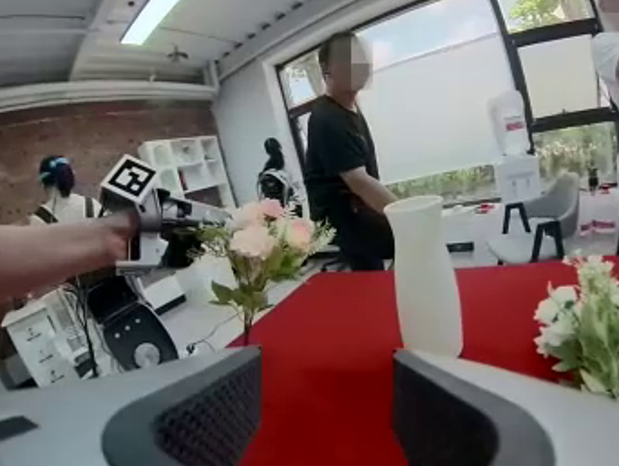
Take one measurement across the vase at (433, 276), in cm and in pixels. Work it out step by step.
True size ≈ 8.0 cm
Opposite edges: (395, 281), (455, 274)
Size in pixels = √((455 - 395)² + (281 - 274)²) = 60 px
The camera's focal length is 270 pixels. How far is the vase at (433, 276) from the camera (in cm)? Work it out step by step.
Depth = focal length · true size / size in pixels = 270 · 8.0 / 60 = 36.0 cm
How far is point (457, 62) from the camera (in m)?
2.42
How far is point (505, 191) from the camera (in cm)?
194.4
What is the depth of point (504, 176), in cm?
191.7
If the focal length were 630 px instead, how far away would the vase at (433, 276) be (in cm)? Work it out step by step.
Depth = focal length · true size / size in pixels = 630 · 8.0 / 60 = 84.0 cm
